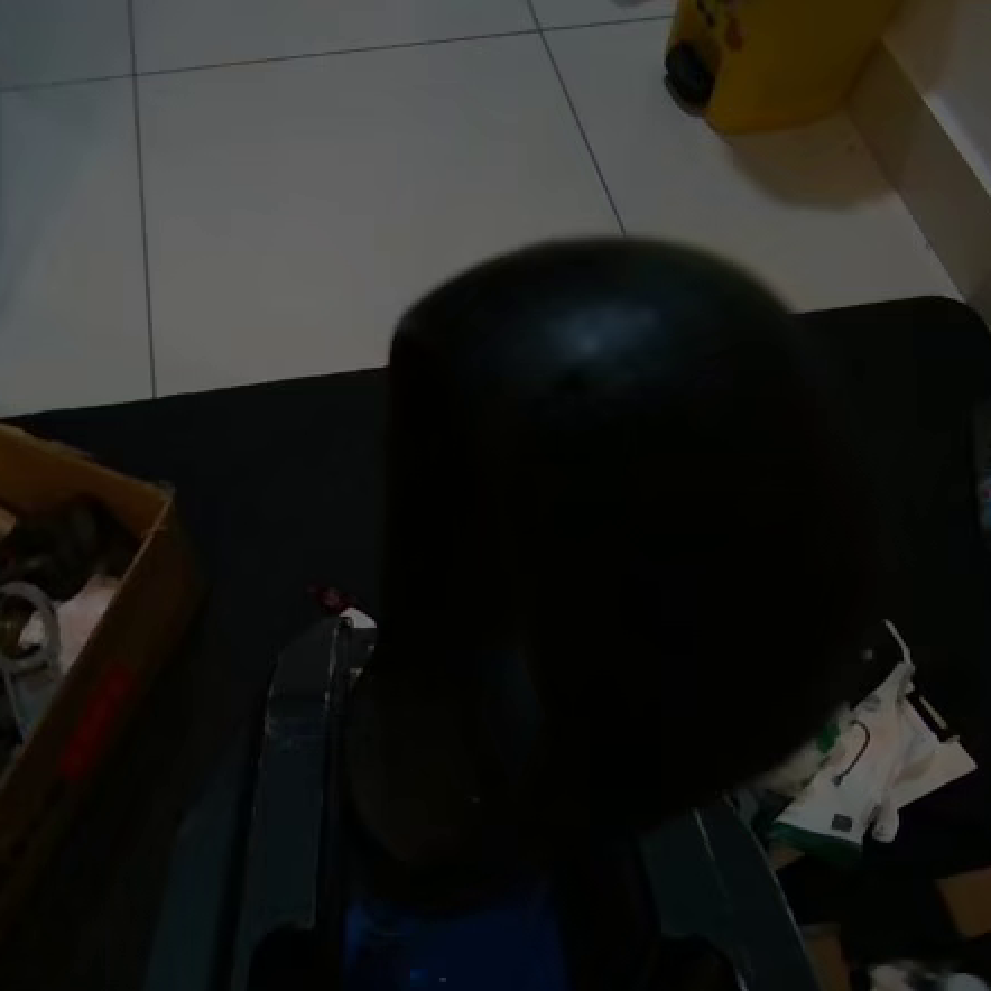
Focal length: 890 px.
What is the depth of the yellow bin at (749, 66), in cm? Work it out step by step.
Physical size ≈ 18.6 cm
Edges: (667, 66), (862, 66)
Size in pixels = 862 - 667 = 195 px
Depth = focal length · physical size / size in pixels = 890 · 18.6 / 195 = 84.9 cm
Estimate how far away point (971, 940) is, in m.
0.510
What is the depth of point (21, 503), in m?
0.620
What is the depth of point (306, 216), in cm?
84.5
